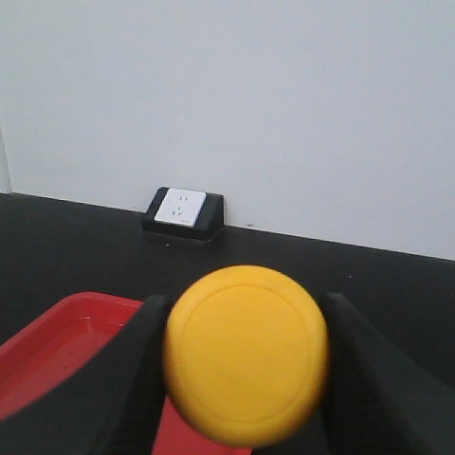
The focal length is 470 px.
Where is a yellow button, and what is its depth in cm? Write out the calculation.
Pixel: (247, 345)
Opposite edges: (164, 356), (327, 356)
Size in pixels = 327 − 164 = 163 px
True size ≈ 3.4 cm
Distance = focal length × true size / size in pixels = 470 × 3.4 / 163 = 9.8 cm
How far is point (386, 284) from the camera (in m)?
0.776
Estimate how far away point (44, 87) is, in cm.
102.9
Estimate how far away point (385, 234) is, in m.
0.888
